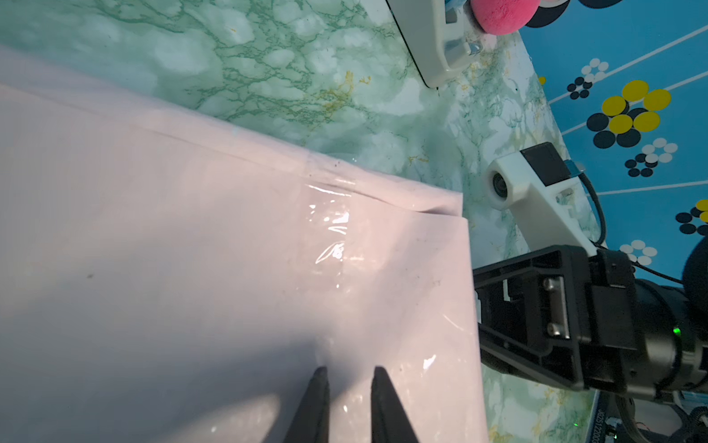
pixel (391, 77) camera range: 26 cm
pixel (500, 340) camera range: 16 cm
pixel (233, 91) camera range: 17 cm
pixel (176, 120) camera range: 9 cm
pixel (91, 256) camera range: 8 cm
